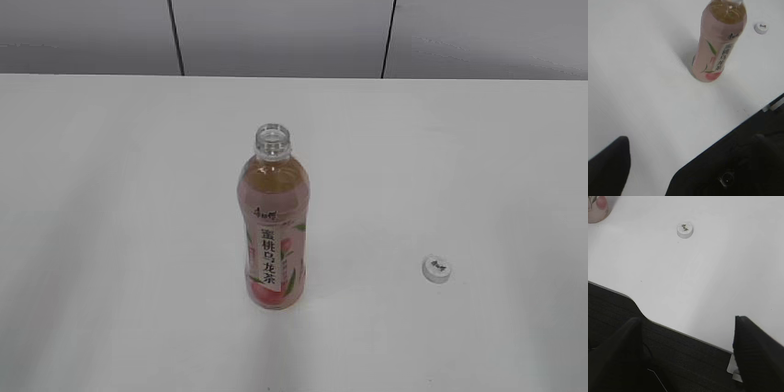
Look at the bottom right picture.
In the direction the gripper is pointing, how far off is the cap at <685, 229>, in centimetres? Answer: 28.5 centimetres forward.
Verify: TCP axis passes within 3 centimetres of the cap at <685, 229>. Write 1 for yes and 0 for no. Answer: 1
